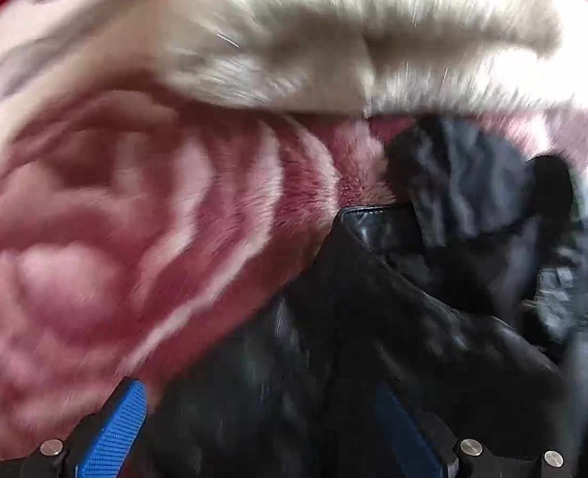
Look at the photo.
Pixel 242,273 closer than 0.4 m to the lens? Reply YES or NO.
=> YES
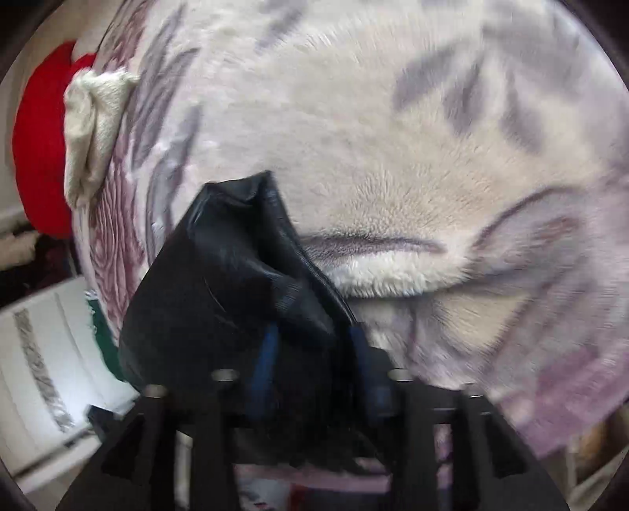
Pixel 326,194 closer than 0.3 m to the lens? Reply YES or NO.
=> YES
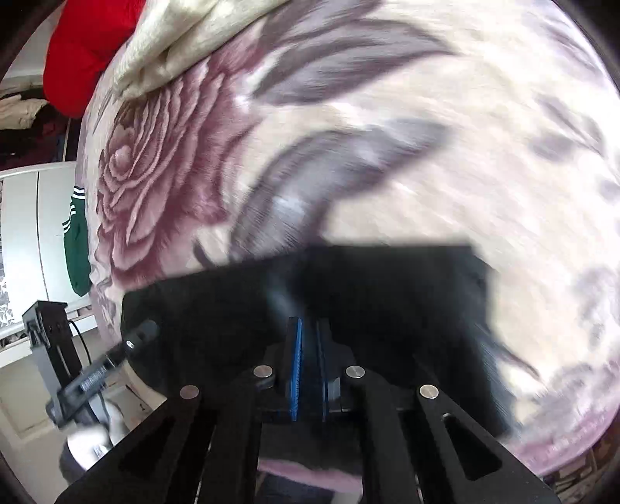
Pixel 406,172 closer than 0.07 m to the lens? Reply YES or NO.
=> NO
